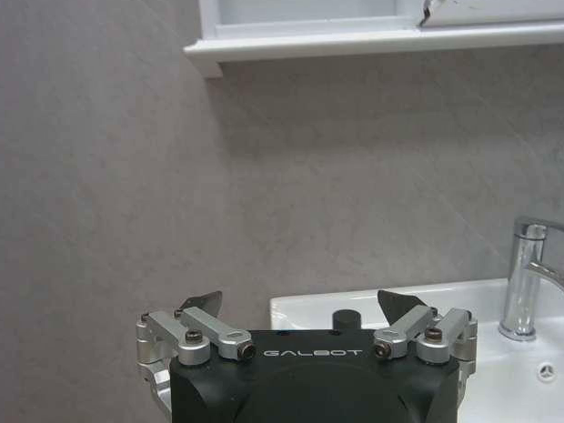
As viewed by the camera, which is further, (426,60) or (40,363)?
(40,363)

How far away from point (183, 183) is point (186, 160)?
3.7 centimetres

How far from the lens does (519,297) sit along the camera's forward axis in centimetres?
54.3

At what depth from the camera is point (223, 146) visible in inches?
22.32

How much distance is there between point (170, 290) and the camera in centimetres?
60.2

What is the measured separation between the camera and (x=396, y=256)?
1.991 feet

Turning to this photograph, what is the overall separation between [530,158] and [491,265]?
19.0 centimetres

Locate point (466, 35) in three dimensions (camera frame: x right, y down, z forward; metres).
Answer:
(0.228, -0.217, 0.440)

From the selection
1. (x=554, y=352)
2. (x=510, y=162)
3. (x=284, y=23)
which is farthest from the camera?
(x=510, y=162)

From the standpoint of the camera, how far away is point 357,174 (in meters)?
0.58

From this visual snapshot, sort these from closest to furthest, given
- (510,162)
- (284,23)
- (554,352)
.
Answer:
(284,23)
(554,352)
(510,162)

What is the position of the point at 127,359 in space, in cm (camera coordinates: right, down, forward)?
(-27.1, 26.1, 62.0)

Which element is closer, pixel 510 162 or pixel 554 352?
pixel 554 352

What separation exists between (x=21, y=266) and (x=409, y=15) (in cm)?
69.8

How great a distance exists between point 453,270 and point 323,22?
17.77 inches

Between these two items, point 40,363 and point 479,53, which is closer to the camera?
point 479,53

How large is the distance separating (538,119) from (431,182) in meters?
0.20

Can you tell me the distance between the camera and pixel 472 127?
576 mm

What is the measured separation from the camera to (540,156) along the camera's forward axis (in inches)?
23.20

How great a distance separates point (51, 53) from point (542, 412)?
0.90 meters

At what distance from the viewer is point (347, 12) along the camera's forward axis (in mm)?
544

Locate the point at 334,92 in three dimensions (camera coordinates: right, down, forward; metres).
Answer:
(0.082, -0.186, 0.559)

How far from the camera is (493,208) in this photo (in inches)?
23.64
